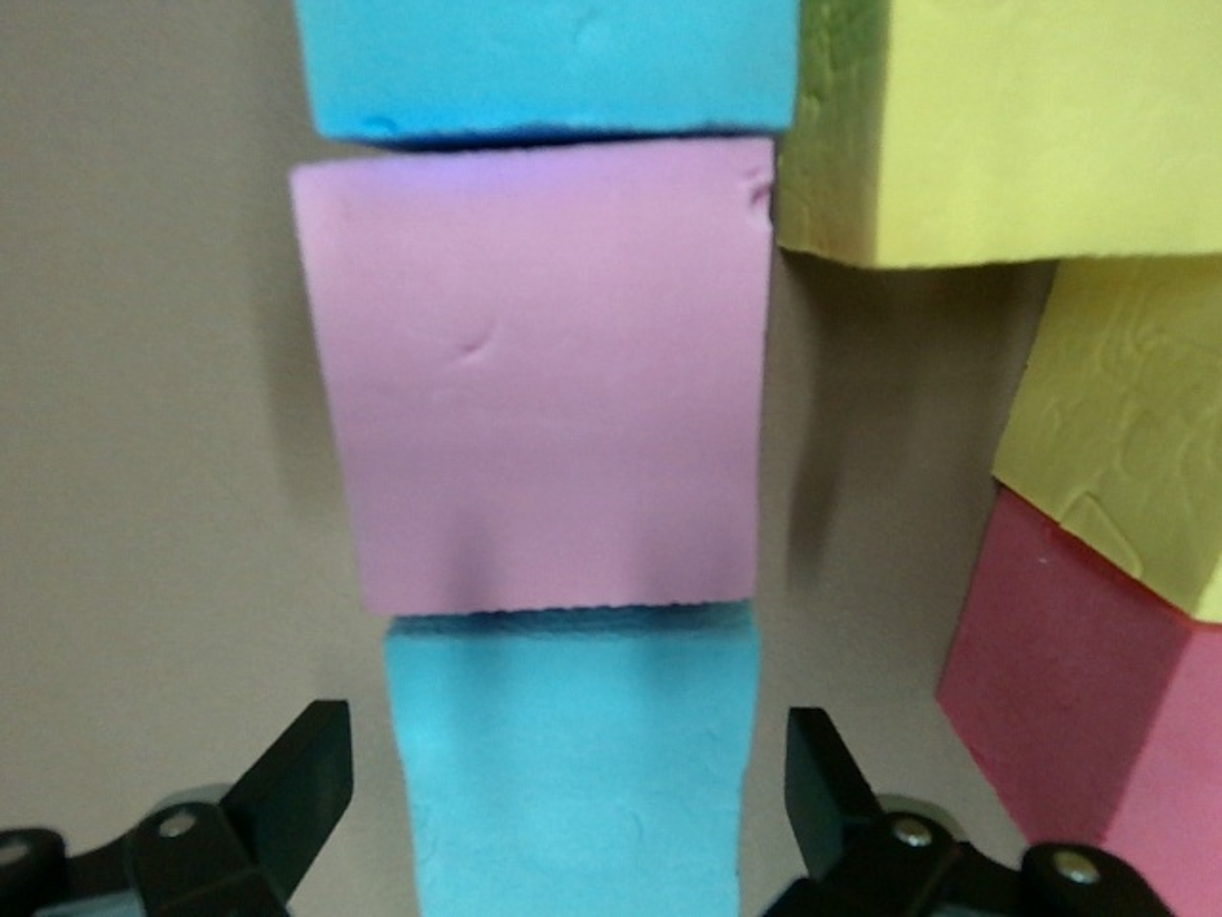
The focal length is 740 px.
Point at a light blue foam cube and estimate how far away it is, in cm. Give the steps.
Location: (566, 841)
Opposite edges: (401, 759), (747, 759)
Span in the image = 747 - 401 = 346 px
Physical span: about 5.6 cm
Depth = focal length * physical span / span in the image = 740 * 5.6 / 346 = 12.0 cm
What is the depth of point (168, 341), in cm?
15.3
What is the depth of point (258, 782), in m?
0.12
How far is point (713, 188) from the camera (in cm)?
9.0
